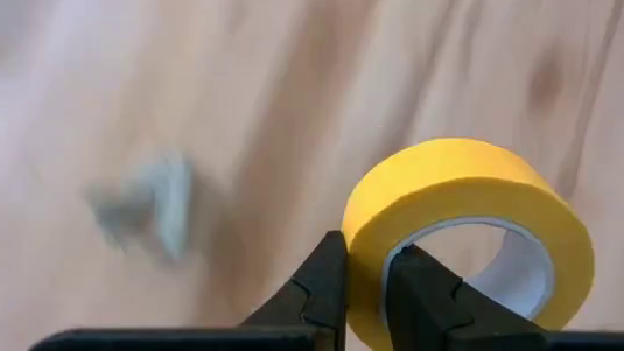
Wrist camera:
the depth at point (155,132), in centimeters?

22.1 cm

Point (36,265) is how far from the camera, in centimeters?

21.2 cm

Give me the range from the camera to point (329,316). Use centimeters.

6.1 cm

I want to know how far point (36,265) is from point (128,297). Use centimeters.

5.5 cm

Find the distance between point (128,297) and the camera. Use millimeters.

209 mm

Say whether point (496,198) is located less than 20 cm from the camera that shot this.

yes

